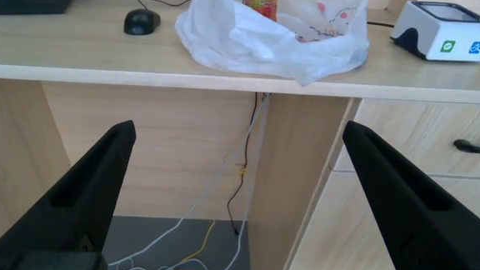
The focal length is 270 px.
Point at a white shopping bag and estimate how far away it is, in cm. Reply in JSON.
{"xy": [324, 29], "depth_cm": 50.2}
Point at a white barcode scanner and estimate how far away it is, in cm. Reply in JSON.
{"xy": [441, 31], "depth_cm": 41.0}
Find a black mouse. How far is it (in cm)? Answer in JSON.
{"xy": [142, 19], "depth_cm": 46.9}
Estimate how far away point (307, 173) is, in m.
0.54
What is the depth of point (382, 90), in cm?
34.8
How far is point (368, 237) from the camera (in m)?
0.57
